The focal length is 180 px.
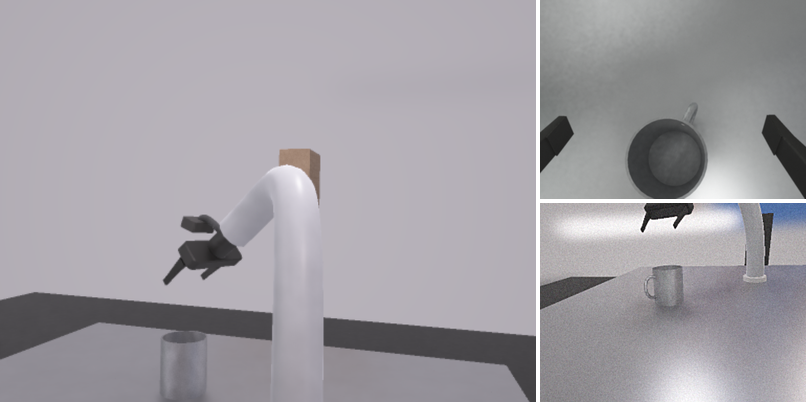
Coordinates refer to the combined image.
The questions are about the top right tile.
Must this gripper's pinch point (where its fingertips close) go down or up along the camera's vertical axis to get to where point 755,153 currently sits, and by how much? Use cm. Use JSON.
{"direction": "down", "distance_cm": 7.5}

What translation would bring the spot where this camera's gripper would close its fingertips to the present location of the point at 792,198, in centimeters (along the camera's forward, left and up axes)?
(16.5, -18.3, -13.5)

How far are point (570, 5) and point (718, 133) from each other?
43.1cm

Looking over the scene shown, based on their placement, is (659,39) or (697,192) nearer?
(697,192)

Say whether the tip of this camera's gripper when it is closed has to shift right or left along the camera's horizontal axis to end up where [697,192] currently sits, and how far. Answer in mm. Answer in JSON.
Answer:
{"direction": "right", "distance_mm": 42}

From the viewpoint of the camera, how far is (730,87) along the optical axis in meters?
0.330

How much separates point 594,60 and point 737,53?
0.935 feet

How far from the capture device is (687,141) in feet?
0.998

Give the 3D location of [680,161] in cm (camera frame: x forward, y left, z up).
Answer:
(29.5, -1.3, -10.1)

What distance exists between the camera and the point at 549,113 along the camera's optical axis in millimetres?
349

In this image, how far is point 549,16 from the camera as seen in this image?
42.4 cm

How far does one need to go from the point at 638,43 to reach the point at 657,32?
1.80 inches

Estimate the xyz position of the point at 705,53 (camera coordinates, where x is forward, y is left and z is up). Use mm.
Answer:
(356, -65, 90)

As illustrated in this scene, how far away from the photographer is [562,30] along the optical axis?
1.336 ft

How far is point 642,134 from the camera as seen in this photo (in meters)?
0.230

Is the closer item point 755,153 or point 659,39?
point 755,153

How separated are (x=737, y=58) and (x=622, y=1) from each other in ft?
0.941

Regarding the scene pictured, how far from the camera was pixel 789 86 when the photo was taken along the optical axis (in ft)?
1.048

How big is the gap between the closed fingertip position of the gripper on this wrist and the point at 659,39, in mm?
309

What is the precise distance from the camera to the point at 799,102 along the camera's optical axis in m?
0.309

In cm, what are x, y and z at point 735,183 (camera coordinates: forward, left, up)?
(28.1, -9.8, -13.2)

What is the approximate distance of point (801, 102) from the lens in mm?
309

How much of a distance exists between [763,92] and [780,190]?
0.525 feet

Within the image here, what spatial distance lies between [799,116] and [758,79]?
0.094 meters

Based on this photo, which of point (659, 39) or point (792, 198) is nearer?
point (792, 198)
